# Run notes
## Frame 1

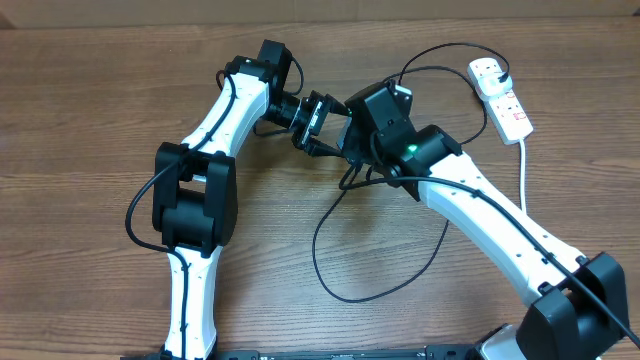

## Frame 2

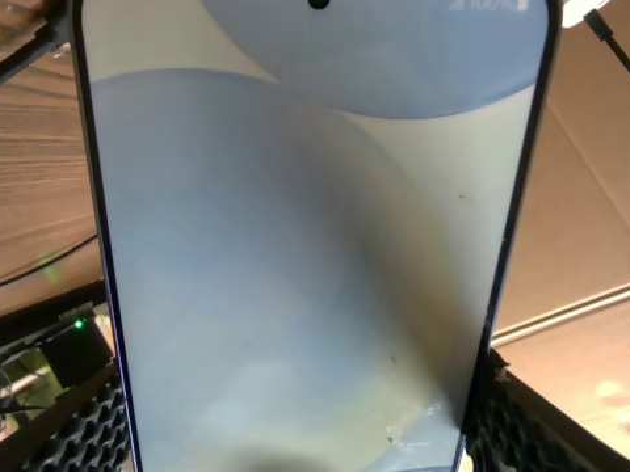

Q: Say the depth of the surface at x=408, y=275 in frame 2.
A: 0.081 metres
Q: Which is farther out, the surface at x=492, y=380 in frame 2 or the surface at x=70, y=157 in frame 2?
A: The surface at x=70, y=157 in frame 2
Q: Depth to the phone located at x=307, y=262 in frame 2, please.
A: 0.079 metres
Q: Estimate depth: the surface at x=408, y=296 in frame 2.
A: 0.083 metres
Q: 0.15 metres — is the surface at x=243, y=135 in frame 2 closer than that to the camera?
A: Yep
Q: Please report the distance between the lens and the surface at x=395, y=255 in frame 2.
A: 0.080 metres
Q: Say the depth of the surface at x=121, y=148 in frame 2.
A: 0.069 metres
